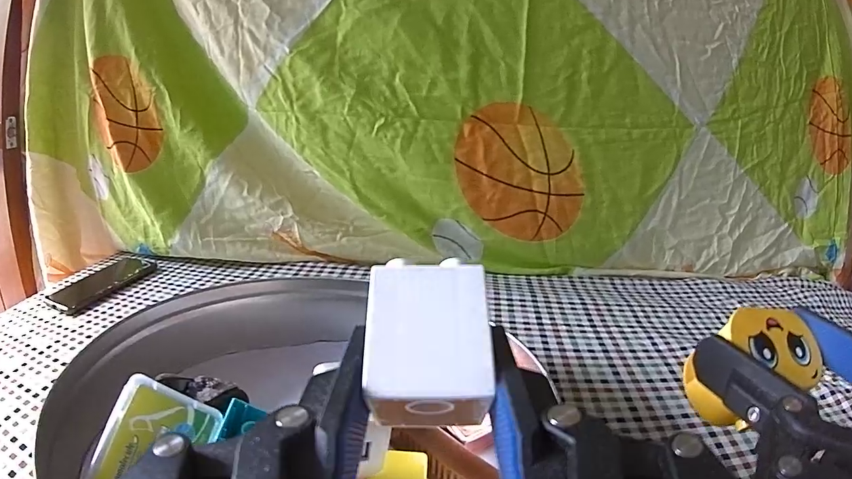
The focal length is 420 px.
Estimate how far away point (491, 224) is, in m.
0.480
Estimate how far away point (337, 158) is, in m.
0.463
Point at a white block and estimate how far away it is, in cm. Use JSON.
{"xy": [430, 370], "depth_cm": 9.5}
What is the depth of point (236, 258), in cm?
49.7
